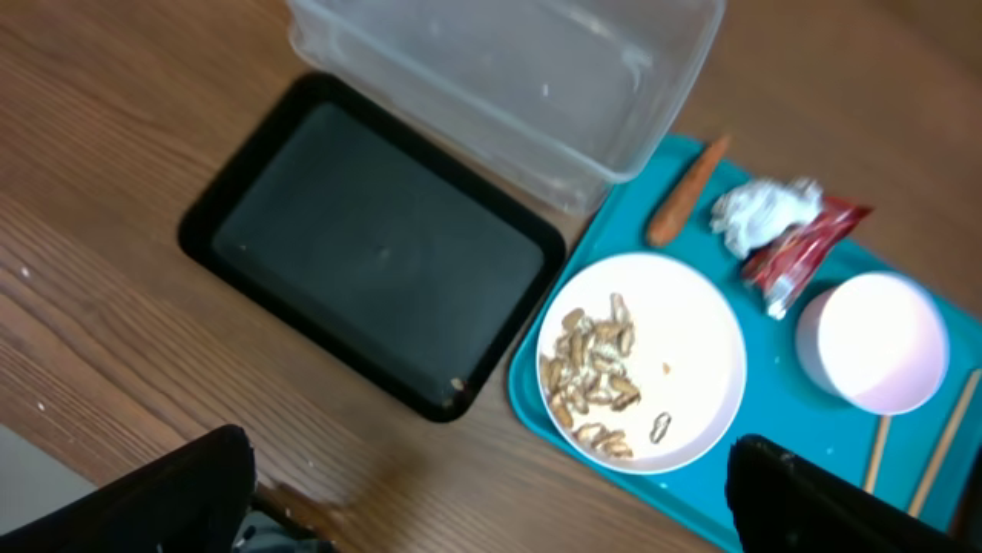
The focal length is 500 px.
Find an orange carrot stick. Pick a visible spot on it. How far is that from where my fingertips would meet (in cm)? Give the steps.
Where the fingertips would meet: pixel (487, 455), depth ~ 9.5 cm
Orange carrot stick: pixel (672, 214), depth ~ 44.0 cm
Forward = object depth - fingertip depth = 44.0 - 9.5 = 34.5 cm
Right of the fingertips ~ 16.0 cm
Down from the fingertips ~ -9.0 cm
Distance = sqrt(forward**2 + right**2 + down**2) = sqrt(34.5**2 + 16.0**2 + (-9.0)**2) = 39.1 cm
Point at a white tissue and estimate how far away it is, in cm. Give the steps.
Pixel: (764, 206)
Edge pixels: (722, 232), (816, 182)
Apparent span = sqrt((816 - 722)**2 + (232 - 182)**2) = 106 px
True span ~ 9.1 cm
Distance from the camera = focal length * true span / apparent span = 500 * 9.1 / 106 = 42.9 cm
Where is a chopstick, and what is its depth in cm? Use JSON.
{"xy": [953, 424], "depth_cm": 46.9}
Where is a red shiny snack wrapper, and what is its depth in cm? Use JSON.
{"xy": [783, 266], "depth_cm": 44.6}
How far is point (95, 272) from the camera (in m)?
0.406
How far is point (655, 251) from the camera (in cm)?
46.1
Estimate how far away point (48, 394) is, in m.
0.391
